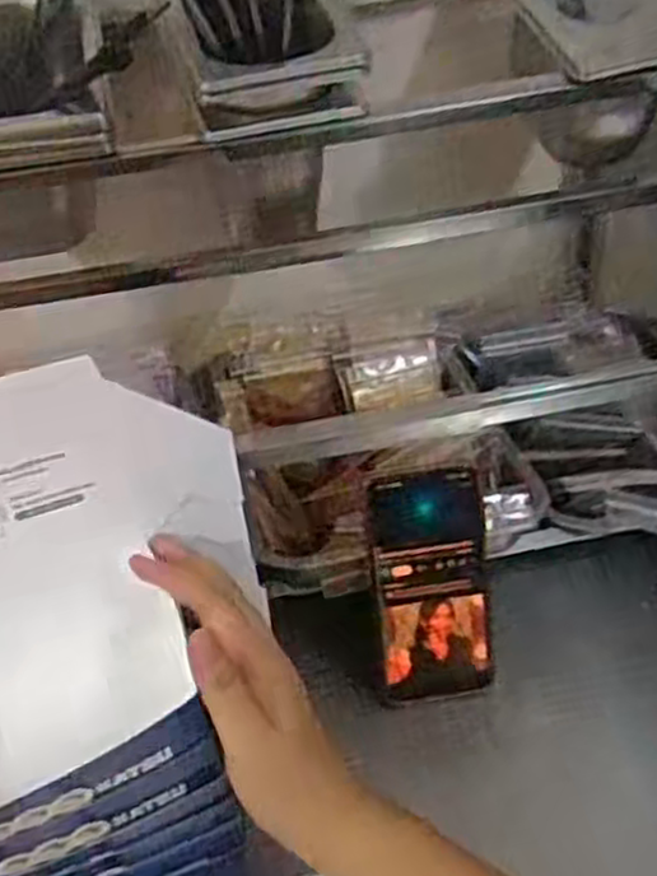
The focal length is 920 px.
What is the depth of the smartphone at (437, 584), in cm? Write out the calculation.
Edge pixels: (421, 470), (442, 696)
True size parallel to the image plane ≈ 15.1 cm
Size in pixels = √((442 - 421)² + (696 - 470)²) = 227 px
Distance = focal length × true size / size in pixels = 920 × 15.1 / 227 = 61.2 cm
